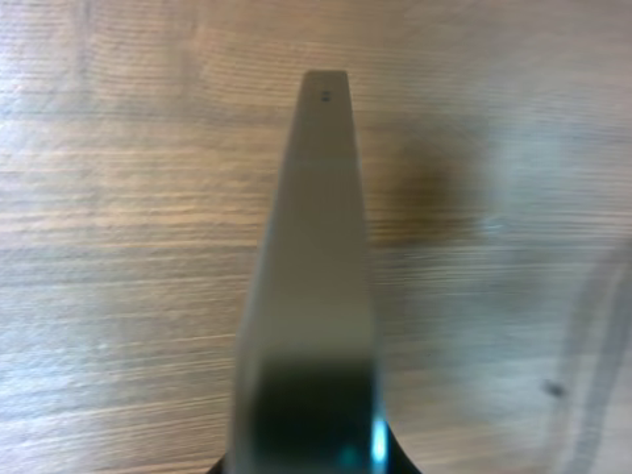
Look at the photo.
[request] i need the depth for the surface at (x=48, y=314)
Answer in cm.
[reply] It's 18.1 centimetres away.
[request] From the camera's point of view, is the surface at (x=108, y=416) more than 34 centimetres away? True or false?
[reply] False.
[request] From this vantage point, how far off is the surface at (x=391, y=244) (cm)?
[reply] Close to 20.9 centimetres.
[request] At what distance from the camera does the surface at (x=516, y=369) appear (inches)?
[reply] Somewhere near 10.2 inches.
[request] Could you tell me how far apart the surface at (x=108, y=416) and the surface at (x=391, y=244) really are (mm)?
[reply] I get 159 millimetres.
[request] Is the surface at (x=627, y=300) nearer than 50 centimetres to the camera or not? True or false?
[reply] True.
